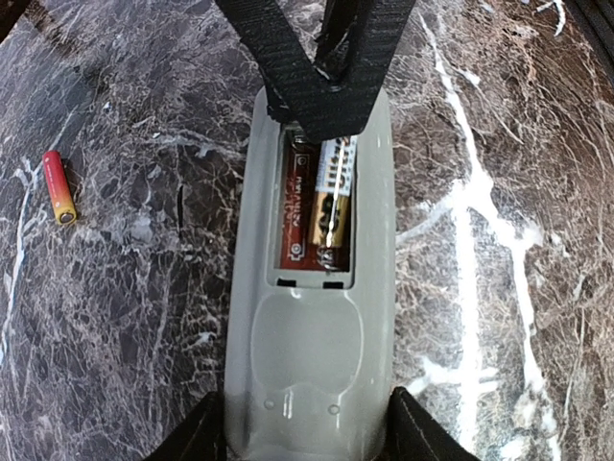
**Question:** A speaker who always confuses left and right asks for 'the right one' of the gold-ended battery at (338,157) and the small red cylindrical battery at (64,211) in this picture. Which do they actually want, the gold-ended battery at (338,157) or the small red cylindrical battery at (64,211)?
**Answer:** The small red cylindrical battery.

**Question:** Could the gripper sweep through the whole left half of the photo and hit the small red cylindrical battery at (64,211)?
**Answer:** Yes.

